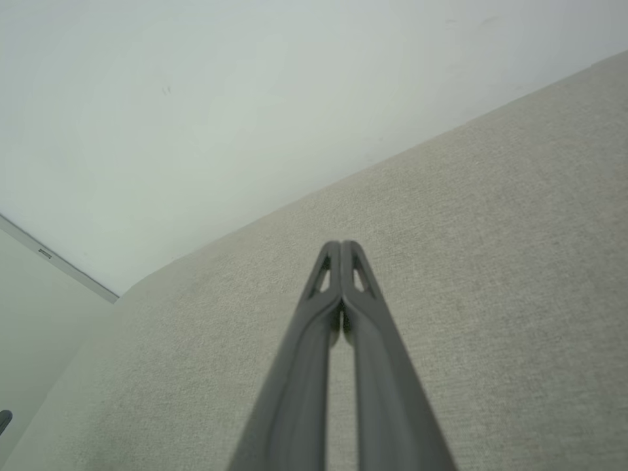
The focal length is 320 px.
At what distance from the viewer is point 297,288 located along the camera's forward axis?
0.346m

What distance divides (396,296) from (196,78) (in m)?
0.573

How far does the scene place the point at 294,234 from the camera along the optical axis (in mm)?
444

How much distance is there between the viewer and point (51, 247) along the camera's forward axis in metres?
1.037

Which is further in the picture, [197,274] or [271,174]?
[271,174]

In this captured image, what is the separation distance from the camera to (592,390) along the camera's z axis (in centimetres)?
15.1

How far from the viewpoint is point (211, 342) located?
370mm

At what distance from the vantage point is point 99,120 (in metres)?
0.707

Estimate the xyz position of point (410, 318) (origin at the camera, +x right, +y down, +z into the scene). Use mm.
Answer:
(73, 63, 239)

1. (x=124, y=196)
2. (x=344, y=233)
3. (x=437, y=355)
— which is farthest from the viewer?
(x=124, y=196)

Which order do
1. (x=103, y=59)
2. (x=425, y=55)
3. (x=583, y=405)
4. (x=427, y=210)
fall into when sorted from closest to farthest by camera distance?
(x=583, y=405), (x=427, y=210), (x=425, y=55), (x=103, y=59)

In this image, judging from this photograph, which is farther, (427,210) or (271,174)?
(271,174)

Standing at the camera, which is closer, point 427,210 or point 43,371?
point 427,210

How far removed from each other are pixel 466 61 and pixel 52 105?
841 mm

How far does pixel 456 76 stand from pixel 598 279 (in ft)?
1.525

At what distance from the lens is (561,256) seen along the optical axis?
20.4 centimetres

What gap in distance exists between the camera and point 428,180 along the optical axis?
13.89 inches

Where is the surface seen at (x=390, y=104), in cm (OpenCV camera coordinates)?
(14.0, -24.3, 57.6)

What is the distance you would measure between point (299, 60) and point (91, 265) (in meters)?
0.939

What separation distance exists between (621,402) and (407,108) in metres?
0.539

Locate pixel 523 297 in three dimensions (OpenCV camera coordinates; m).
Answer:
(0.139, 0.041, 0.200)

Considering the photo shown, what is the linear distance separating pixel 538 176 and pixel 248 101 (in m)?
0.525

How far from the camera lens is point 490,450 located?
16.2cm
